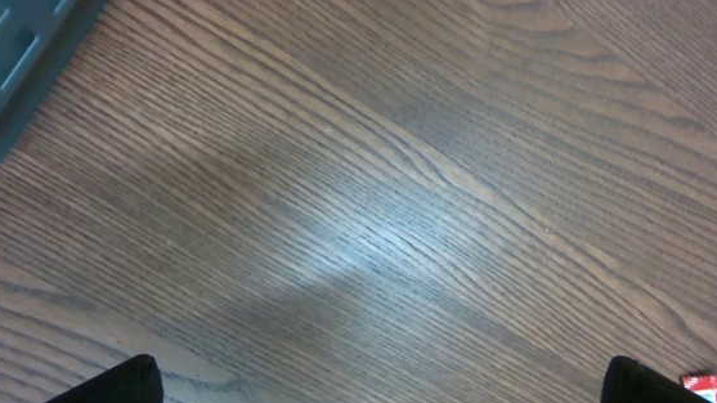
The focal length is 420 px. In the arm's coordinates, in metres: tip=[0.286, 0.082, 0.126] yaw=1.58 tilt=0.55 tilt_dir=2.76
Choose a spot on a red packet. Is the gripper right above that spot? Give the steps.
Red packet: pixel (716, 386)
Spot straight below the gripper: (317, 305)
Error right in the picture: about 0.271 m
Error up in the picture: about -0.062 m
Picture right, in the arm's axes = (cos(yaw), sin(yaw)) = (cos(1.58), sin(1.58)) = (-0.009, 1.000)
Picture up, in the arm's axes = (-sin(yaw), cos(yaw)) = (-1.000, -0.009)
Move = error right * picture right + error up * picture up = 0.271 * (-0.009, 1.000) + (-0.062) * (-1.000, -0.009) = (0.060, 0.272) m
Goal = tip + move = (0.286, 0.082) + (0.060, 0.272) = (0.346, 0.354) m
Length of the move = sqrt(0.060^2 + 0.272^2) = 0.279 m
Lined up (within 0.02 m)? 0.279 >= 0.02, so no
